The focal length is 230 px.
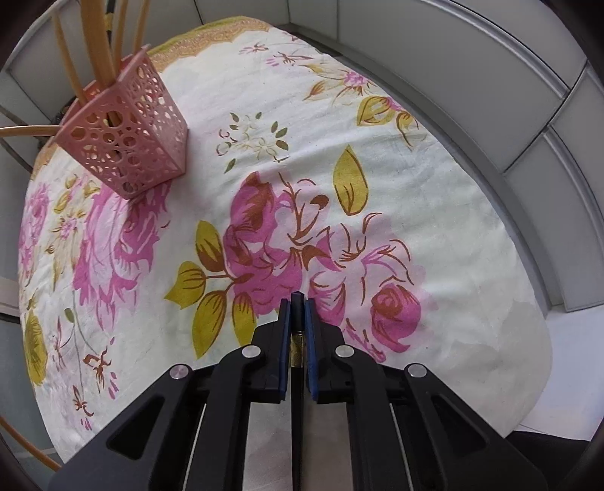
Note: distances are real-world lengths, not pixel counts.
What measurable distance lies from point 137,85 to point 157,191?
0.306 ft

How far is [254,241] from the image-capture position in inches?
5.65

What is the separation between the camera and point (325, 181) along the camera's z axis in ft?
0.492

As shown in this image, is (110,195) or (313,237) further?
(110,195)

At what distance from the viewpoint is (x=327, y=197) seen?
5.80 inches

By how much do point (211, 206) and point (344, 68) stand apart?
0.684ft

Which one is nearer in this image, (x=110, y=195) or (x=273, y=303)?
(x=273, y=303)

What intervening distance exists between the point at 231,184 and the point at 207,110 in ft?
0.359

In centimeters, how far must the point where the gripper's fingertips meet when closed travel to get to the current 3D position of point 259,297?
2.5

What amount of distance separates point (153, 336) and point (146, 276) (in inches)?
1.73

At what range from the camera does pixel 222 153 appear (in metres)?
0.170

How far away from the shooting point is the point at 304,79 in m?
0.192

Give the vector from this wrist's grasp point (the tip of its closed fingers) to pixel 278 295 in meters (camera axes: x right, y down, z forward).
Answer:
(-0.012, -0.010, 0.003)

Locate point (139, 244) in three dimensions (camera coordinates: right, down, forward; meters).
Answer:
(-0.124, -0.004, 0.152)

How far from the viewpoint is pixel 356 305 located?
0.126 metres

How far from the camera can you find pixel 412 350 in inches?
4.49

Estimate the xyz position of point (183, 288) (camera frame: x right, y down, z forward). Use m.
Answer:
(-0.075, 0.026, 0.138)

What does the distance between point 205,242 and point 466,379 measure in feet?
0.641

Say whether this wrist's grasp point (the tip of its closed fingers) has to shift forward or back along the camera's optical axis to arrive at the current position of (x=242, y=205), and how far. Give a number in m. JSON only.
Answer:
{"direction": "forward", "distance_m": 0.023}

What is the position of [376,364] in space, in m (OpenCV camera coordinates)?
(0.027, 0.039, 0.070)

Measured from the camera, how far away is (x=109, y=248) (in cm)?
15.5

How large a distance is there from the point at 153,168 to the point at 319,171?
0.129 m

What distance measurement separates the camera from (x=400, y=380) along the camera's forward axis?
0.221 ft

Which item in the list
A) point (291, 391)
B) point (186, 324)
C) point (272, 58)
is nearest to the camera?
point (291, 391)

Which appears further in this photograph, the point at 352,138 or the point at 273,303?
the point at 352,138

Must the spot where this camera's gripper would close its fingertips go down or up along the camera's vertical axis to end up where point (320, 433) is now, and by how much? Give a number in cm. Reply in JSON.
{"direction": "down", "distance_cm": 7.0}

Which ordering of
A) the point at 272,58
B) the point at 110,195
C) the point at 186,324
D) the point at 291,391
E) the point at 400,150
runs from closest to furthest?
1. the point at 291,391
2. the point at 186,324
3. the point at 400,150
4. the point at 110,195
5. the point at 272,58
